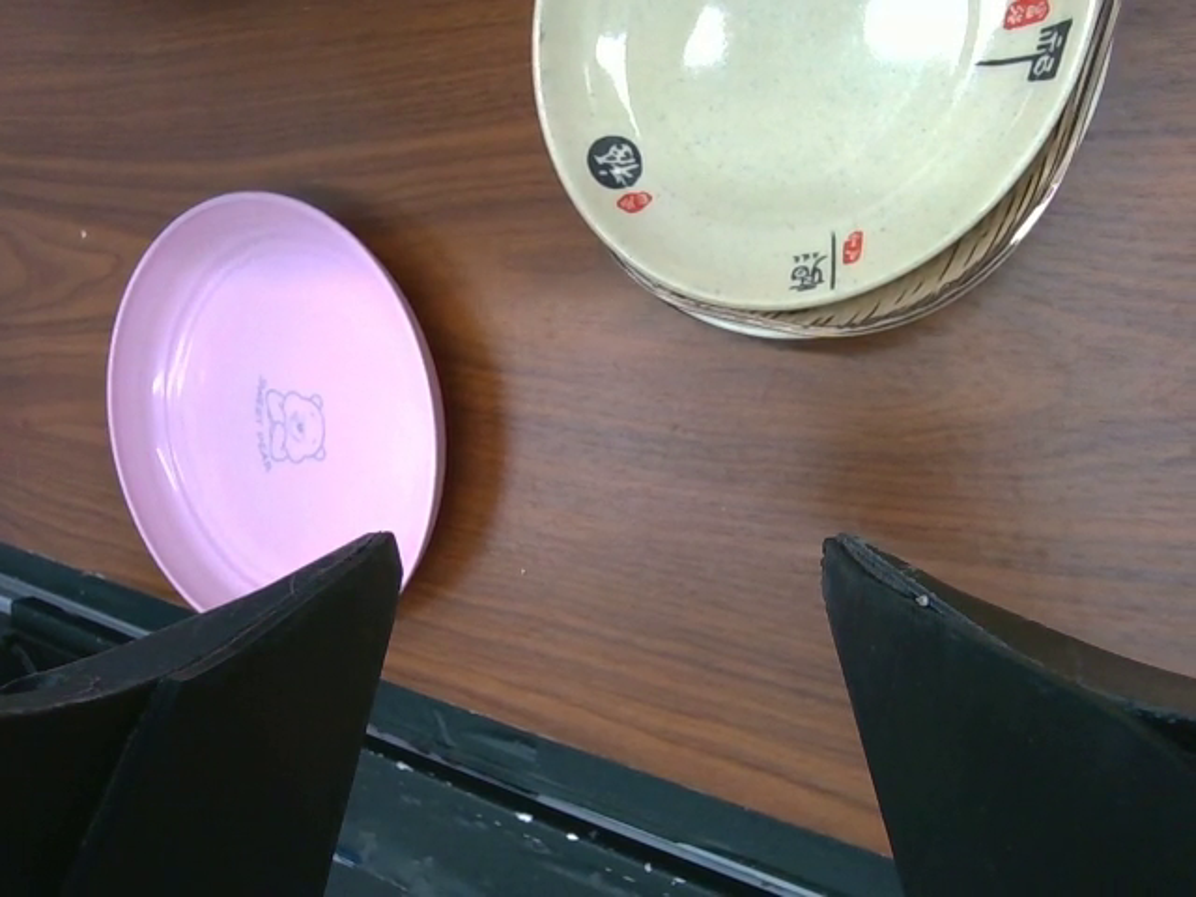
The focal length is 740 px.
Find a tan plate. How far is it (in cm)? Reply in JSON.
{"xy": [804, 131], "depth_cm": 21.6}
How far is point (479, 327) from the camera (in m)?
0.30
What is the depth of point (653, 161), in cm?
23.5
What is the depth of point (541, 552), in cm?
29.8
